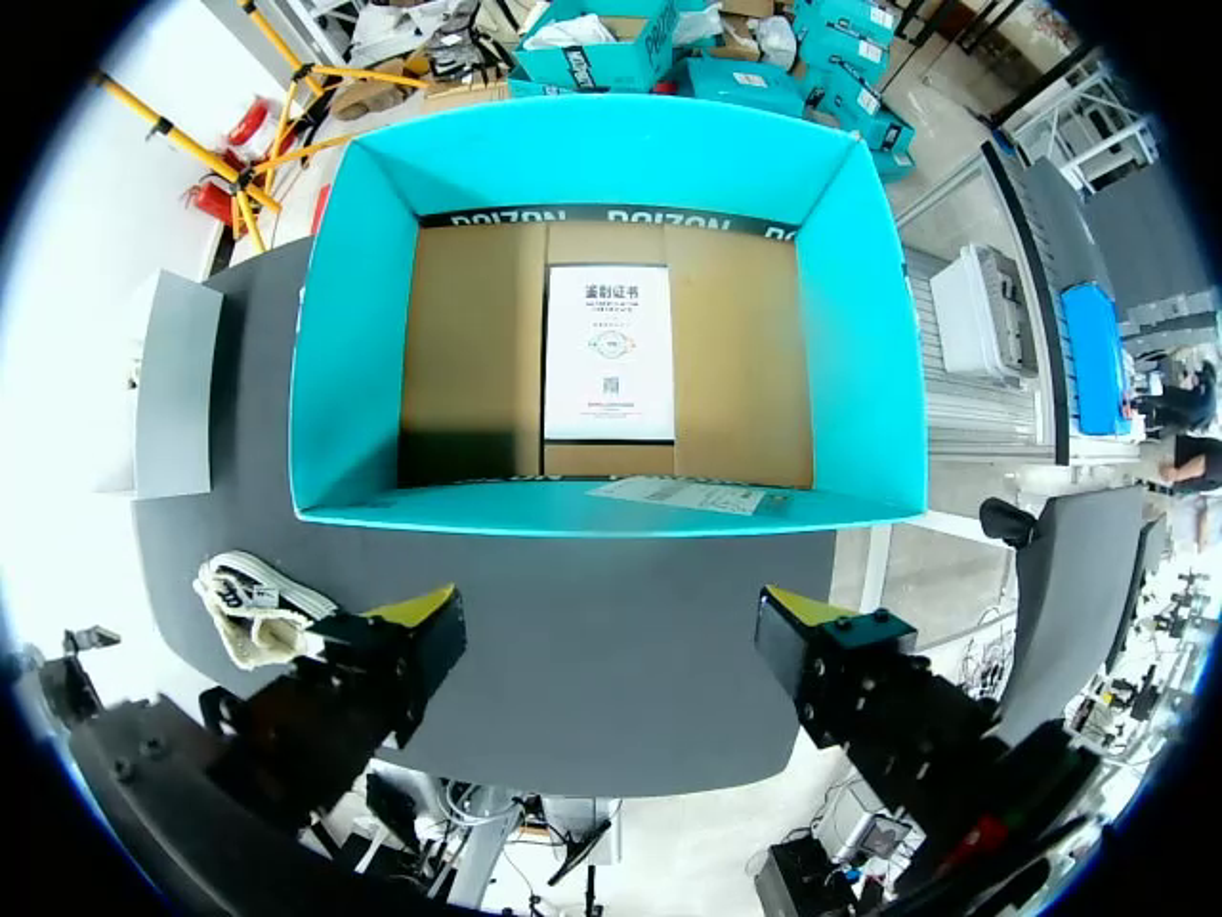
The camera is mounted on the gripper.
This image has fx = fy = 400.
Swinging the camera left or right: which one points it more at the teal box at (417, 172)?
left

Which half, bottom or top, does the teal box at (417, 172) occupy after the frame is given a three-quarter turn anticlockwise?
top

